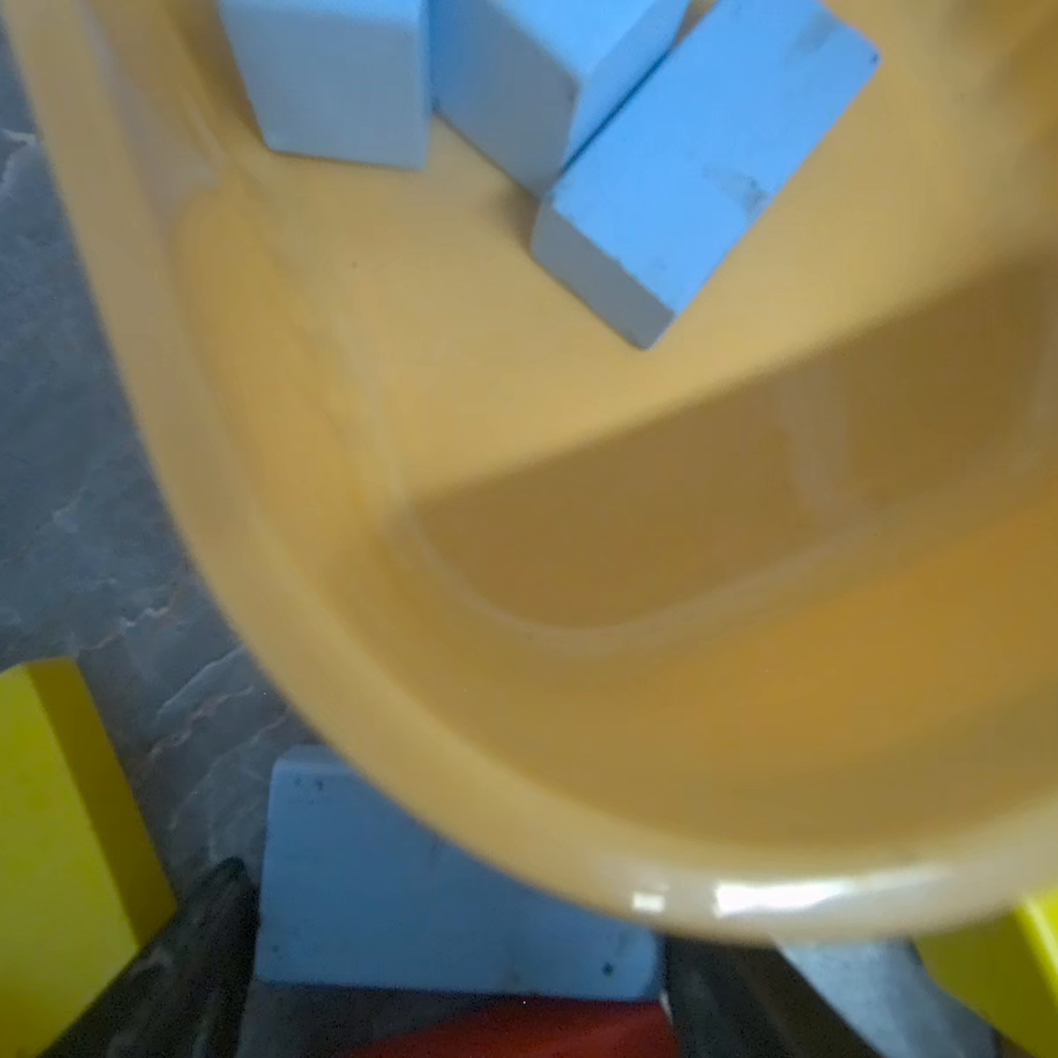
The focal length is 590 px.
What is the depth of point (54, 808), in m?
0.088
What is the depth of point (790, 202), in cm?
11.5
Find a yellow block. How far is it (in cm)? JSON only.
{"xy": [14, 799], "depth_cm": 8.8}
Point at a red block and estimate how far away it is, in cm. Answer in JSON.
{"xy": [573, 1023], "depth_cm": 8.4}
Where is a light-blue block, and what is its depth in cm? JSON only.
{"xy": [673, 182], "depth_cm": 9.8}
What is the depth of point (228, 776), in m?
0.101
